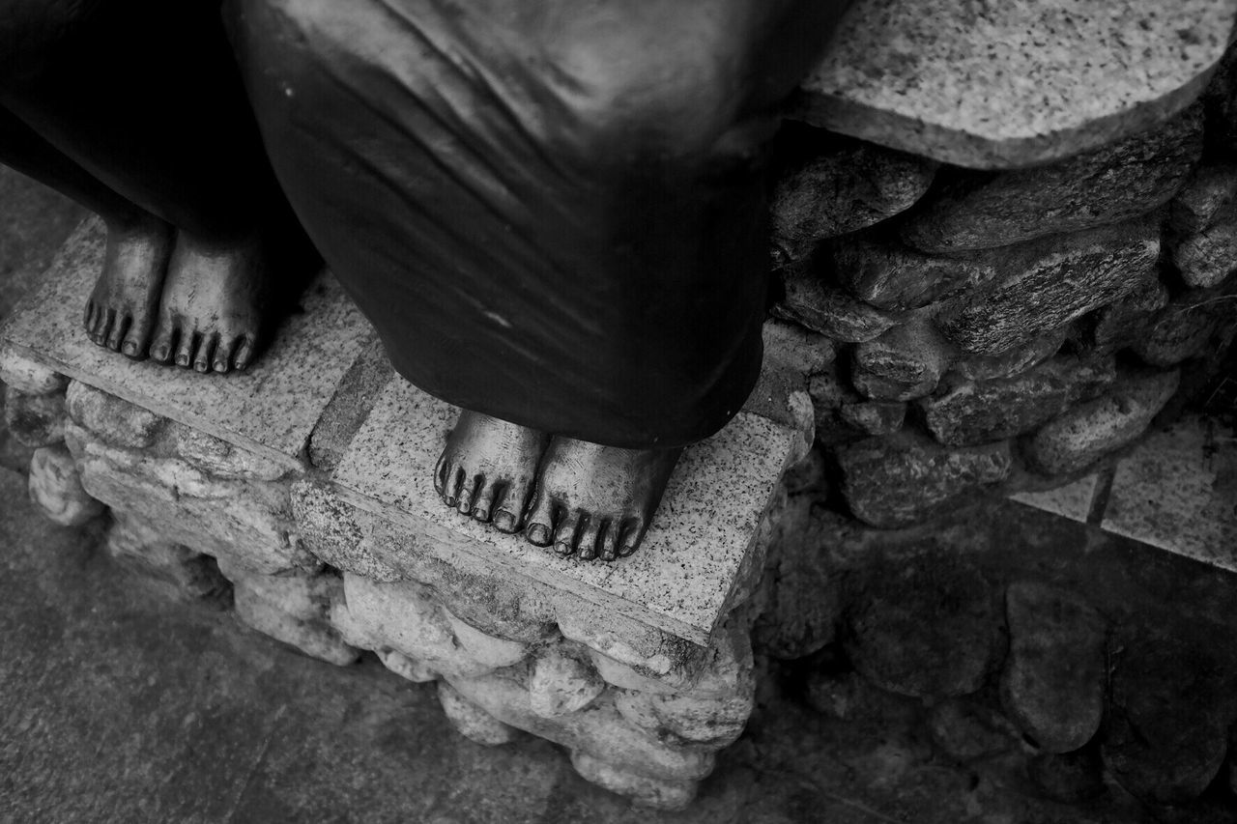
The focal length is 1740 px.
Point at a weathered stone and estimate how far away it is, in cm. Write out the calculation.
Pixel: (1059, 193)
Opposite edges: (904, 238), (1200, 151)
Size in the image = √((1200 - 904)² + (238 - 151)²) = 309 px
Physical size ≈ 31.0 cm
Distance from the camera = focal length × physical size / size in the image = 1740 × 31.0 / 309 = 174.6 cm
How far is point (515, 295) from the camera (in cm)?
152.2
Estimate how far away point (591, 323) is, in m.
1.512
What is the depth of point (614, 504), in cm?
180.9
